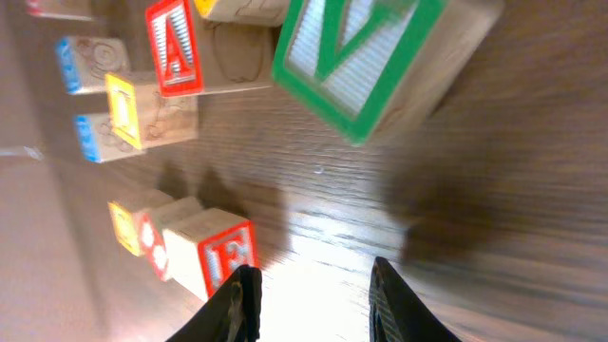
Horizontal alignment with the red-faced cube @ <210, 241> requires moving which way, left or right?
left
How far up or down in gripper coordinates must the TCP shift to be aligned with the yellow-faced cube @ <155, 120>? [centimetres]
3.1 cm up
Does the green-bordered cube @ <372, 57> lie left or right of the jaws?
right
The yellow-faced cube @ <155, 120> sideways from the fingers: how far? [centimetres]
6.9 cm to the left
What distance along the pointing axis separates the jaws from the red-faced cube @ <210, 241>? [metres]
0.036 m
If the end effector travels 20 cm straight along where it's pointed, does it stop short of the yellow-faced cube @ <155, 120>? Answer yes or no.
no
